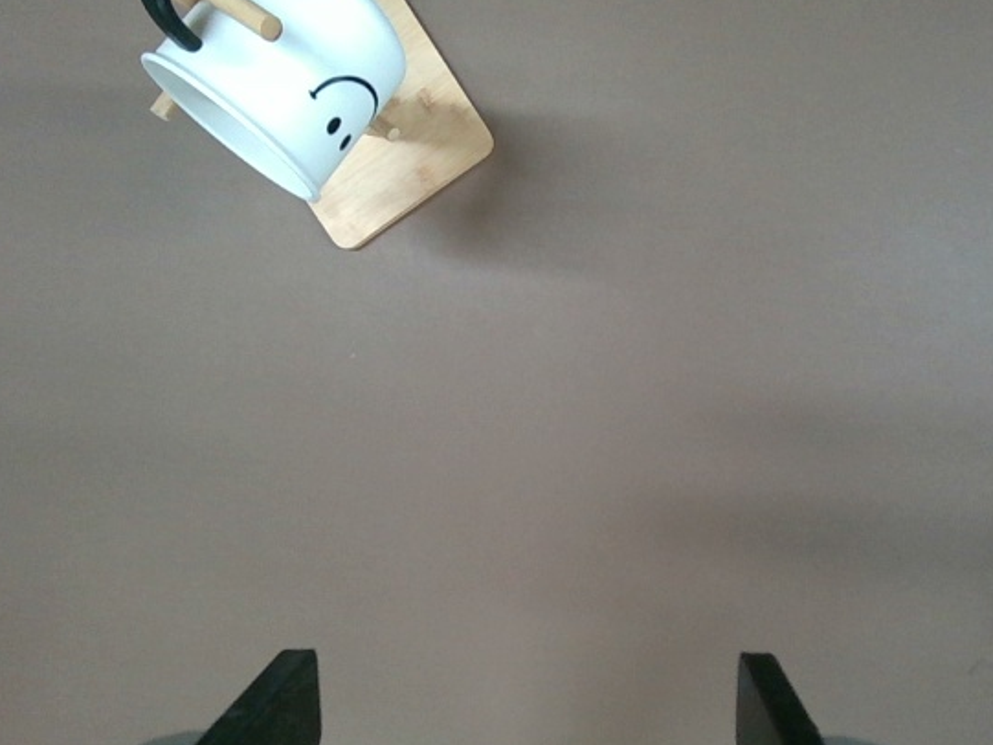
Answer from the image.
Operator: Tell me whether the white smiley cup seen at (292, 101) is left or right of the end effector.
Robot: Left.
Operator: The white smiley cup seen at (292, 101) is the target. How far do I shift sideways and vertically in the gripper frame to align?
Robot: Left 11.8 cm; up 19.4 cm.
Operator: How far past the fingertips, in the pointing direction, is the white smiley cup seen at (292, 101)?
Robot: 17.6 cm.
